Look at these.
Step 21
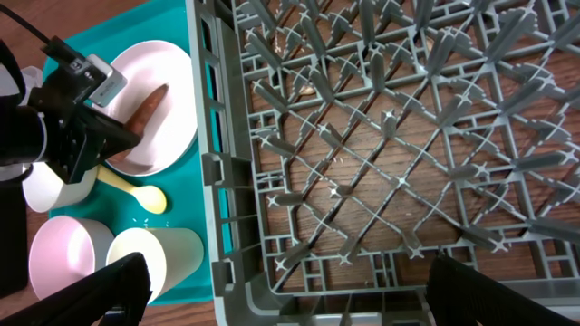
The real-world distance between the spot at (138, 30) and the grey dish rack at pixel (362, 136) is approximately 369 mm.
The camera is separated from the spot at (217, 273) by 253 mm.
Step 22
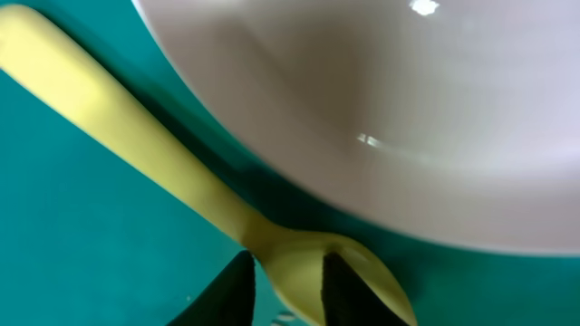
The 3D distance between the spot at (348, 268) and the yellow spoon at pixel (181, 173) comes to 58 mm.
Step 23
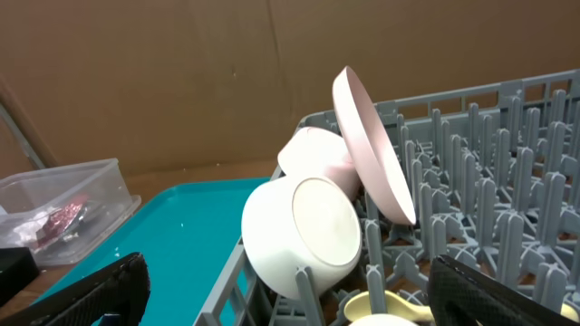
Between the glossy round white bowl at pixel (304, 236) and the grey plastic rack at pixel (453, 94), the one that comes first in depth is the glossy round white bowl.
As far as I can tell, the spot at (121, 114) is 715 mm from the camera.
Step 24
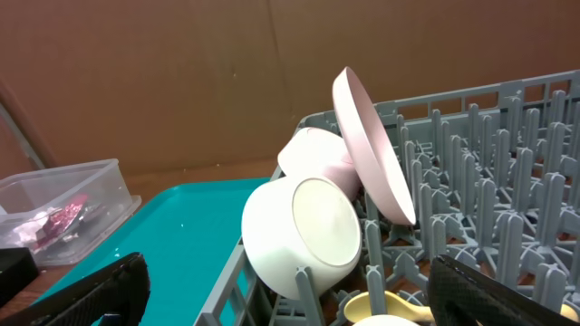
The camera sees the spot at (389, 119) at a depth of 511 mm.
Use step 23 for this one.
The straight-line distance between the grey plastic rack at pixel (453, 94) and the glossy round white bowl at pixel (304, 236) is 388 mm.
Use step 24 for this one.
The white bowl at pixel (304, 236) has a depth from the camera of 233 mm.
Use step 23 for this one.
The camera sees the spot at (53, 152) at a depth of 844 mm.
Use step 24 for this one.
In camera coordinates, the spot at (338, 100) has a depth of 265 mm.
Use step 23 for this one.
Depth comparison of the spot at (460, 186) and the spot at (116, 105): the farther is the spot at (116, 105).
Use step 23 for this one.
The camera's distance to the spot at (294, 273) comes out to 232 mm.
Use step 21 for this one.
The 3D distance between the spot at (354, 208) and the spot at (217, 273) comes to 151 mm.
